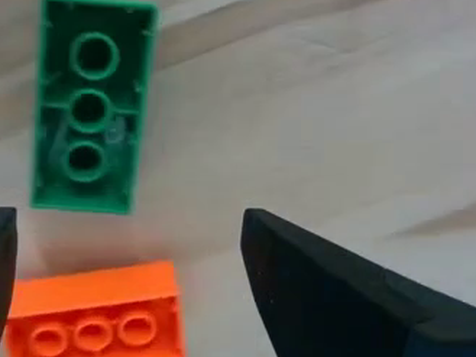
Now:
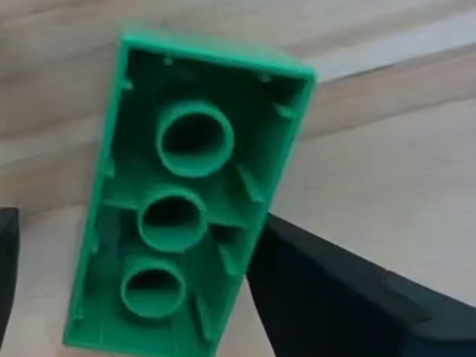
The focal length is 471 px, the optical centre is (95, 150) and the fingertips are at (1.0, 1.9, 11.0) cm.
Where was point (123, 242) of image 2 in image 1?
[64, 133]
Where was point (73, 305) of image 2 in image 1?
[34, 177]
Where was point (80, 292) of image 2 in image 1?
[38, 166]
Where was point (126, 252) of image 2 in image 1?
[64, 138]
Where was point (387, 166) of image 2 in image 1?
[241, 74]
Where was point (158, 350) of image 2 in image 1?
[94, 206]
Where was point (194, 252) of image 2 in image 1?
[108, 134]
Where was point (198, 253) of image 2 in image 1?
[113, 137]
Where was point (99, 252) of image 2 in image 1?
[46, 138]
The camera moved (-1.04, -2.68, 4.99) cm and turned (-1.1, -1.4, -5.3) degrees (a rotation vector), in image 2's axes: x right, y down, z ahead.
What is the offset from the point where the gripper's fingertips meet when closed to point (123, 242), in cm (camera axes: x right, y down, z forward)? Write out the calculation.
Match in image 1: (64, 133)
Lens distortion: small
With the camera's turn undone = (64, 133) rotated by (1.1, 1.4, 5.3) degrees = (78, 122)
Disparity in y = 122 - 242 = -120 px
Pixels from centre = 122 - 150 = -28 px
Depth = (focal length * move down - pixels from centre * move ahead) / disparity = (471 * (-2.68) - (-28) * 4.99) / (-120) = (-1262.28 - (-139.72)) / (-120) = -1122.56 / (-120) = 9.4 cm
Right of the camera = (x - centre x) * depth / focal length = (123 - 95) * 9.4 / 471 = 0.6 cm
Down from the camera = (y - centre y) * depth / focal length = (242 - 150) * 9.4 / 471 = 1.8 cm
Offset = (right, down, depth) - fingertips = (0.6, 1.8, 9.4) - (1.0, 1.9, 11.0) = (-0.4, -0.1, -1.6) cm
Would closing now pinch that exact spot? yes
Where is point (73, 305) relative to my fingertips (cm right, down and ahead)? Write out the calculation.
Match in image 1: (34, 177)
Lens distortion: small
With the camera's turn undone = (34, 177) rotated by (1.1, 1.4, 5.3) degrees = (44, 163)
Disparity in y = 163 - 305 = -142 px
Pixels from centre = 163 - 150 = 13 px
Depth = (focal length * move down - pixels from centre * move ahead) / disparity = (471 * (-2.68) - 13 * 4.99) / (-142) = (-1262.28 - 64.87) / (-142) = -1327.15 / (-142) = 9.3 cm
Right of the camera = (x - centre x) * depth / focal length = (73 - 95) * 9.3 / 471 = -0.4 cm
Down from the camera = (y - centre y) * depth / focal length = (305 - 150) * 9.3 / 471 = 3.1 cm
Offset = (right, down, depth) - fingertips = (-0.4, 3.1, 9.3) - (1.0, 1.9, 11.0) = (-1.4, 1.2, -1.7) cm
Would closing now pinch that exact spot? yes
